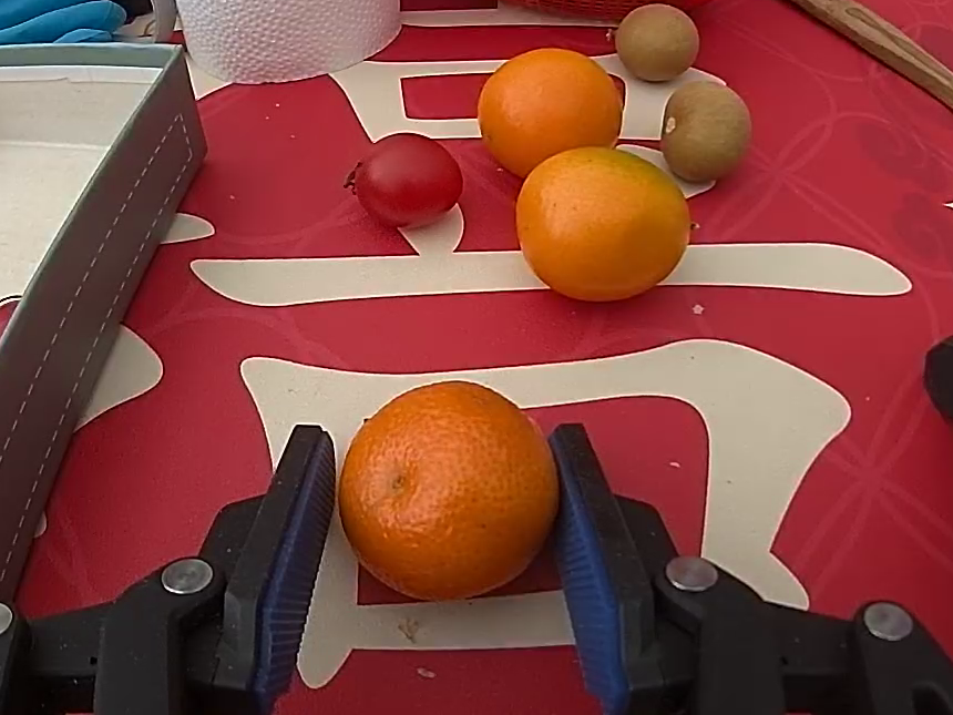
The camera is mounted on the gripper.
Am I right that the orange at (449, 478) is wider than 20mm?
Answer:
Yes
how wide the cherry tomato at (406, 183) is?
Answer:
Approximately 23mm
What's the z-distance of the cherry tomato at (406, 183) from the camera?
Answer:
Approximately 154mm
